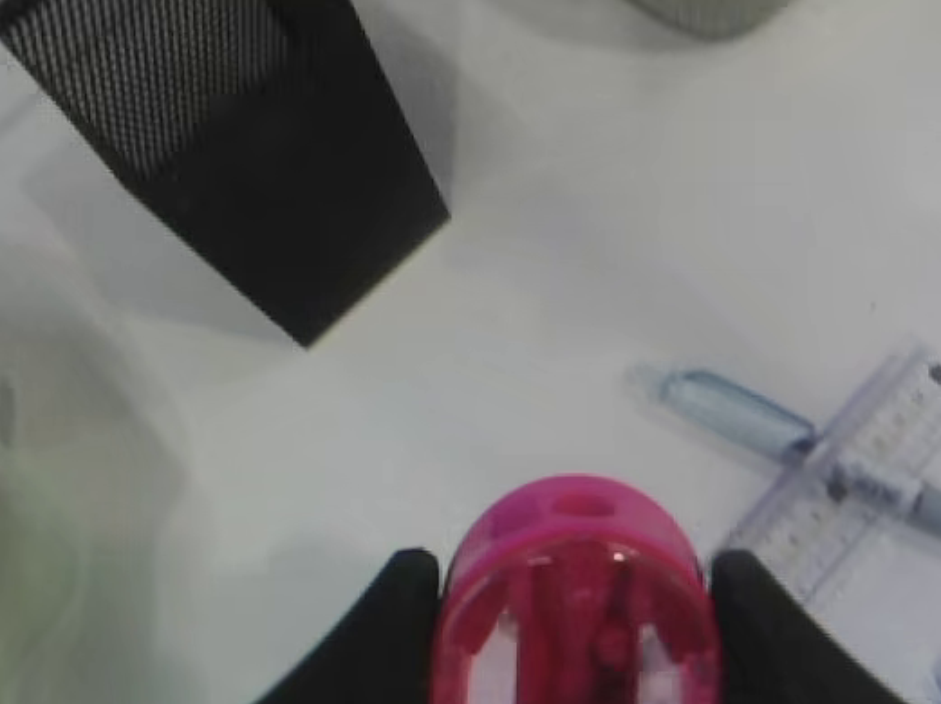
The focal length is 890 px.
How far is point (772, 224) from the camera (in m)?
0.310
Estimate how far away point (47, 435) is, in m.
0.313
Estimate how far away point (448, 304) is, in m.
0.314
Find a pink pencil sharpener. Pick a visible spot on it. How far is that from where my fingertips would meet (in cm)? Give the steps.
Where the fingertips would meet: at (575, 615), depth ≈ 12.0 cm
Pink pencil sharpener: at (578, 659), depth ≈ 10.4 cm
Ahead = object depth − fingertip depth = 10.4 − 12.0 = -1.6 cm
Right of the fingertips ≈ 0.0 cm
Down from the fingertips ≈ 0.1 cm
Straight-line distance = √(ahead² + right² + down²) = √((-1.6)² + 0.0² + 0.1²) = 1.6 cm
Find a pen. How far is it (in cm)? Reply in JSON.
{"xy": [734, 412], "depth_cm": 28.4}
